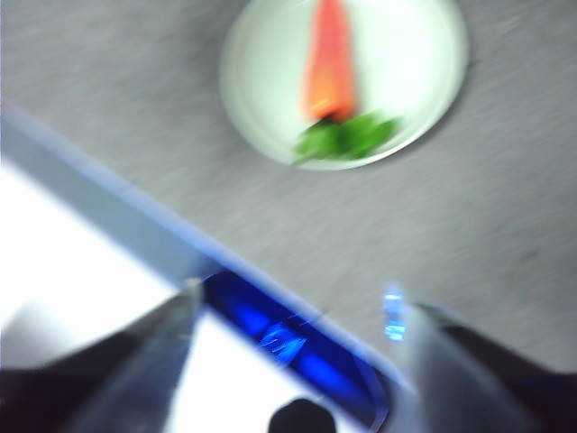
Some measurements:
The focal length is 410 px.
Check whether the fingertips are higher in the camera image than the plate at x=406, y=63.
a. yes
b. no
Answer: b. no
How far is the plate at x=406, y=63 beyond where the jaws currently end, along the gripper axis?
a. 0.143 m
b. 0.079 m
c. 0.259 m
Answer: c. 0.259 m
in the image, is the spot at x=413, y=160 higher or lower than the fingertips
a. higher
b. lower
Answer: a. higher
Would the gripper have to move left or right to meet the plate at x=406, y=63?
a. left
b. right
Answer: b. right
